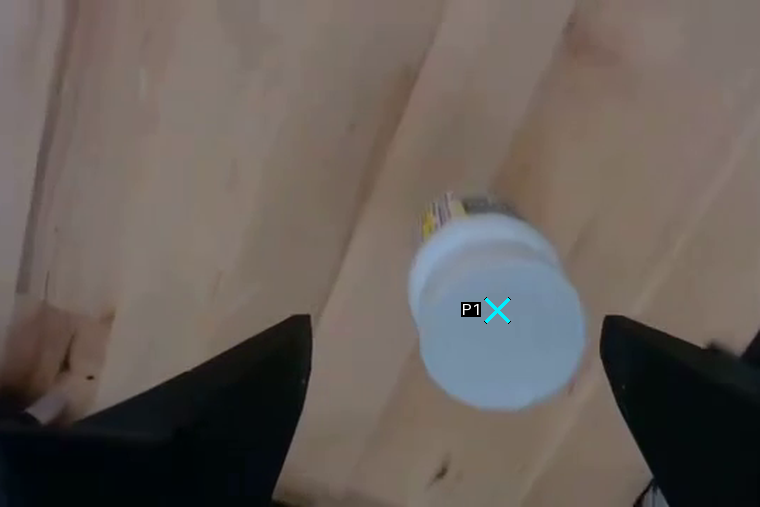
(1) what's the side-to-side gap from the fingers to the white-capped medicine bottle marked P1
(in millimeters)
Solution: Right: 9 millimetres.
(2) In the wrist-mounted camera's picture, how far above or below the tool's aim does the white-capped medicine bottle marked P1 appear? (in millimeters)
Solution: Up: 3 millimetres.
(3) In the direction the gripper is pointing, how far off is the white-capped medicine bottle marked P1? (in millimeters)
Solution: 8 millimetres.
